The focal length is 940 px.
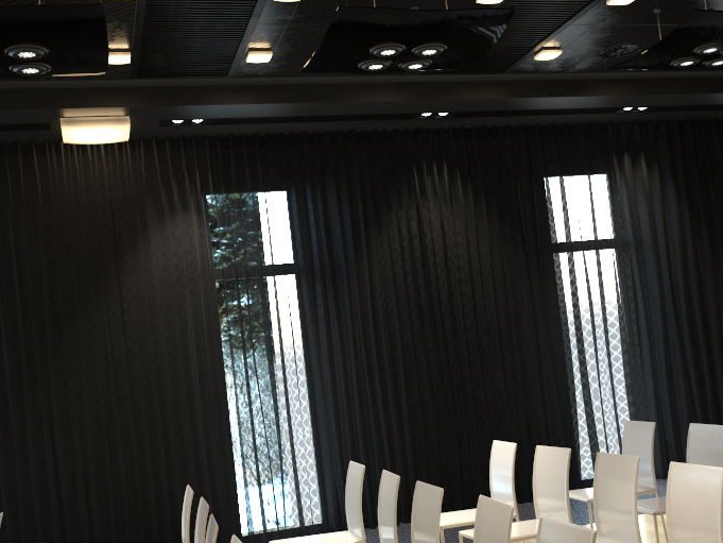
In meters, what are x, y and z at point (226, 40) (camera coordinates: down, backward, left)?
(-1.54, -6.43, 0.90)

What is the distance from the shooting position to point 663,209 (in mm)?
9044

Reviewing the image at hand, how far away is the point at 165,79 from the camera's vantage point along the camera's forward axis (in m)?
7.06

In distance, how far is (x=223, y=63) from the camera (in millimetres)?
6882

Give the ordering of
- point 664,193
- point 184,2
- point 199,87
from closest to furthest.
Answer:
1. point 184,2
2. point 199,87
3. point 664,193

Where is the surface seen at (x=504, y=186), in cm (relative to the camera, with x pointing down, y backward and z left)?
(-79, -876, -134)

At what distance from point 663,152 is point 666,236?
2.77 feet

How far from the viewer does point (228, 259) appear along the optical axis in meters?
7.94

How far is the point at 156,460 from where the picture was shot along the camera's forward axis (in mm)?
7642

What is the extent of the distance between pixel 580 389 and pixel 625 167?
7.20 feet

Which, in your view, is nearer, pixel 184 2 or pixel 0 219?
pixel 184 2

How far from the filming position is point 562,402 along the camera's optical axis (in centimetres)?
866

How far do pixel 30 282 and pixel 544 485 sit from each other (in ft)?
14.5

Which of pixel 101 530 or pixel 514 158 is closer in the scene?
pixel 101 530

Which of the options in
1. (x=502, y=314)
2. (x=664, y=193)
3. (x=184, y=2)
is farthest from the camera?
(x=664, y=193)

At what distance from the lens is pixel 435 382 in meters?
8.24

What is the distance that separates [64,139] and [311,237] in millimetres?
2130

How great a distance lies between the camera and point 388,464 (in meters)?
8.01

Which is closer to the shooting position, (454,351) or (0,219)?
(0,219)

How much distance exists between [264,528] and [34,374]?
221cm

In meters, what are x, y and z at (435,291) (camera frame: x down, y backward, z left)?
(0.18, -8.35, -0.66)

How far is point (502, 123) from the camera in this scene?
8851 millimetres

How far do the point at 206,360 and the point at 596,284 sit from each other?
371cm
